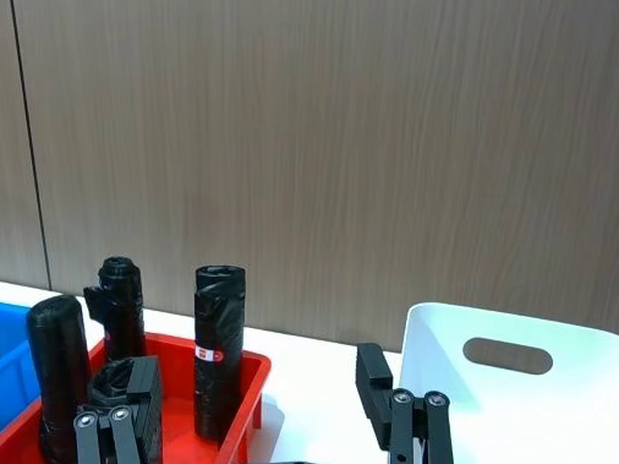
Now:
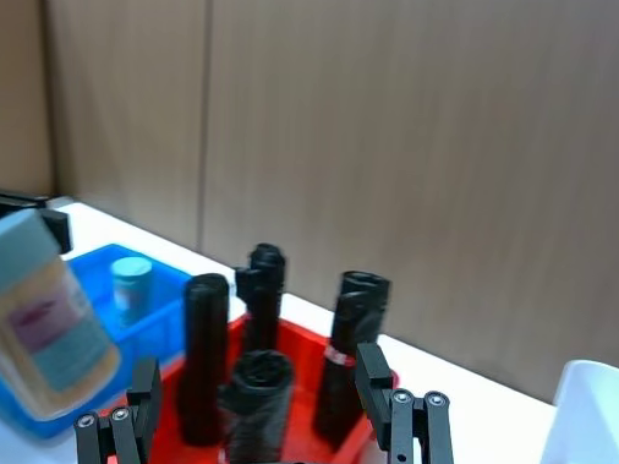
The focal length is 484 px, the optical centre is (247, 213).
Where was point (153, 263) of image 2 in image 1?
out of view
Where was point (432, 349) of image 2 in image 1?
[298, 331]
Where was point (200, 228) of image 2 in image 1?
[46, 264]
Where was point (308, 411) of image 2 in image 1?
[189, 417]
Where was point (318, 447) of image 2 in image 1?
[205, 452]
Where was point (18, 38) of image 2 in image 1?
out of view
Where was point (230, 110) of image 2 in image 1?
[58, 132]
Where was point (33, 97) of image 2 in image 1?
out of view
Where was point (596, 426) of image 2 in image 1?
[438, 358]
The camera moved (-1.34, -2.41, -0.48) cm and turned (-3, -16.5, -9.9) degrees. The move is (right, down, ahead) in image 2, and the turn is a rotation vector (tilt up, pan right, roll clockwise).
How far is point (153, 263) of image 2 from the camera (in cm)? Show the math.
Match in image 1: out of view, so can't triangulate
Estimated depth ≈ 60.5 cm
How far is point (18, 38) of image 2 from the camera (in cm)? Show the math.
Match in image 1: out of view, so can't triangulate
Estimated depth ≈ 84.9 cm
